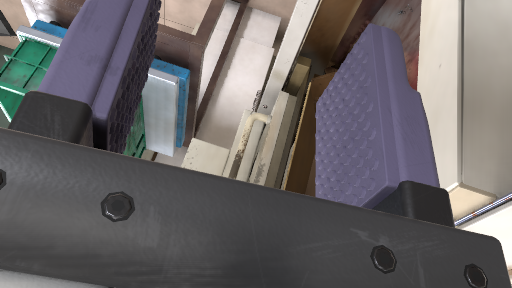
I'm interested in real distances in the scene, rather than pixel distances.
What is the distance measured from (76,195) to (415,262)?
0.055 m

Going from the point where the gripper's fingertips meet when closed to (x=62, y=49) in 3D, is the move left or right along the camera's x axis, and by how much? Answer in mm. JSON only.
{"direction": "left", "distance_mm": 37}

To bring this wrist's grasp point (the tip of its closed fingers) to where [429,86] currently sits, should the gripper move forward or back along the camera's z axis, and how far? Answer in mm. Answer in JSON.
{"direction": "forward", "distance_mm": 188}

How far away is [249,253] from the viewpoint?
0.064 metres

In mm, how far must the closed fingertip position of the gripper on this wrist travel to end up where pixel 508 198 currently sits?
178

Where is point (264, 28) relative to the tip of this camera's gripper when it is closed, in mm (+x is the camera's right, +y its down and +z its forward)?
(39, -484, 1765)

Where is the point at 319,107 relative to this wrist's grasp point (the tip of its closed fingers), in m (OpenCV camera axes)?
(0.022, 0.018, 0.015)

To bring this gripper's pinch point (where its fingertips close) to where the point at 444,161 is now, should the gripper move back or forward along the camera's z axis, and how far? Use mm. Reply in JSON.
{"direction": "forward", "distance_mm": 130}

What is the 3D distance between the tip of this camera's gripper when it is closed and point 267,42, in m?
1.779

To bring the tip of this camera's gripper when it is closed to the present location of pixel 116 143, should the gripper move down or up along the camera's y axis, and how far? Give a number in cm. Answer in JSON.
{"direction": "down", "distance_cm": 3.1}

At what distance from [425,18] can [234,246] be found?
36.3 centimetres

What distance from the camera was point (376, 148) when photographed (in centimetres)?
9.7

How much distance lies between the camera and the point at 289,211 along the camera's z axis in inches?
2.75

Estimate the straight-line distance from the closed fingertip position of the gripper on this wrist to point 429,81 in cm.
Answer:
23.2

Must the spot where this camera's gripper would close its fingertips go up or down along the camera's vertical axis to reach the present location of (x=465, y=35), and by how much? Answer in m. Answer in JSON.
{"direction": "up", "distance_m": 0.045}

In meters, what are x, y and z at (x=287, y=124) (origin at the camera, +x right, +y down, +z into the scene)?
(0.078, -0.048, 1.053)

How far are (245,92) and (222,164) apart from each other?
644mm

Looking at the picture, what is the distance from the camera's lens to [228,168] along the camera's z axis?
111.0 cm

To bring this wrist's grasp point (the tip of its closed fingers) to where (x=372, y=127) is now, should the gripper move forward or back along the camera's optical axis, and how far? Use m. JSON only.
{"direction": "back", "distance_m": 0.027}

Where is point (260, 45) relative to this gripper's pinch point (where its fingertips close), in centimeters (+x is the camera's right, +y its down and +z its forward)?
(2.0, -39.3, 170.1)
